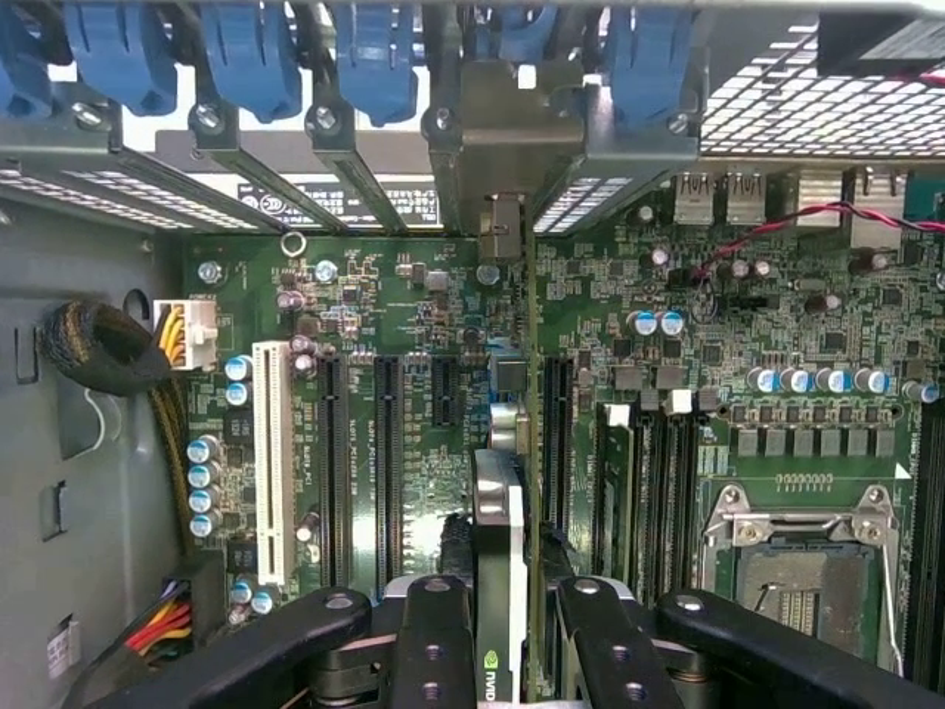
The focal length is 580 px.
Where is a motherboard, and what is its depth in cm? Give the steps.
Location: (730, 417)
Edge pixels: (219, 367), (919, 443)
Size in pixels = √((919 − 219)² + (443 − 367)²) = 704 px
Physical size ≈ 26.3 cm
Depth = focal length × physical size / size in pixels = 580 × 26.3 / 704 = 21.7 cm
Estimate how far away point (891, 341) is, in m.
0.215
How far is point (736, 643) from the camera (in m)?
0.090
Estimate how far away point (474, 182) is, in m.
0.127
